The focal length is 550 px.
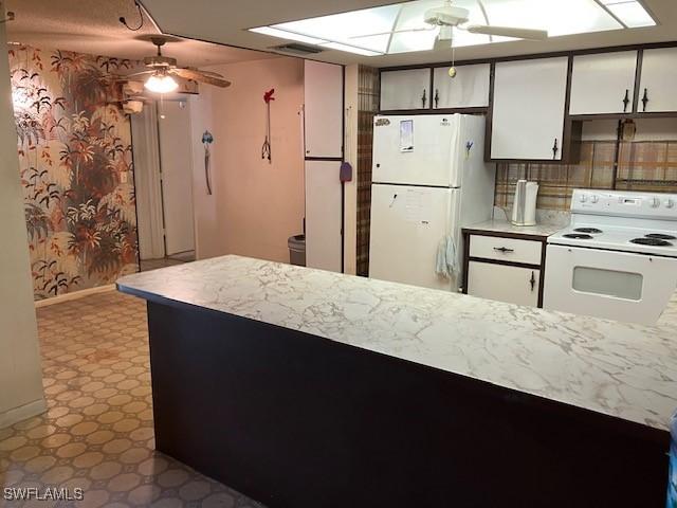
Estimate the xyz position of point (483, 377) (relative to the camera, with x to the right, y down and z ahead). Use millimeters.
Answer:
(380, 322, 1450)

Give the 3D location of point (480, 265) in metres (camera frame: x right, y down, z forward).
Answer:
(1.05, 0.08, 4.09)

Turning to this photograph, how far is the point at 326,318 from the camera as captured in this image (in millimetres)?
1949

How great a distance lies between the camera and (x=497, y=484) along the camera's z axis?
1.63m

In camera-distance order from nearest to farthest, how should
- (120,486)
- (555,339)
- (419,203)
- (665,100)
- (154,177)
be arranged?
1. (555,339)
2. (120,486)
3. (665,100)
4. (419,203)
5. (154,177)

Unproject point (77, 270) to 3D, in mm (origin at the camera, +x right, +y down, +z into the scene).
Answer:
(-2575, 162, 5477)

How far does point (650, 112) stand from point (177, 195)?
559 cm

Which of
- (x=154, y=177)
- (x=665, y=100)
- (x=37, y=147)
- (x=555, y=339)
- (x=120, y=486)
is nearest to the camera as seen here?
(x=555, y=339)

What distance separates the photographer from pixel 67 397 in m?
3.35

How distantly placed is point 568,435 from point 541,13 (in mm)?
2369

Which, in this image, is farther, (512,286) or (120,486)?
(512,286)

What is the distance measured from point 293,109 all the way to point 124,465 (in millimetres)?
3909

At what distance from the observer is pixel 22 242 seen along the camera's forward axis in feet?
9.82

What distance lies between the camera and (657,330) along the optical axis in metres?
1.79

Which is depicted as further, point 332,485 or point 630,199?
point 630,199

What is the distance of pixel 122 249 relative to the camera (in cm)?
586

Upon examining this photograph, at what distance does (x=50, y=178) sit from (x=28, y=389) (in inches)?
104

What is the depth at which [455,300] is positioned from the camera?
7.11 feet

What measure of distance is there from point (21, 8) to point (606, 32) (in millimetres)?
3467

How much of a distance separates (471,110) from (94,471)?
3.40 m

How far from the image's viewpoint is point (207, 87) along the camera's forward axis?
6465 millimetres

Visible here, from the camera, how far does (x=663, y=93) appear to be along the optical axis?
11.3 ft

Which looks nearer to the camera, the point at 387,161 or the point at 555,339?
the point at 555,339
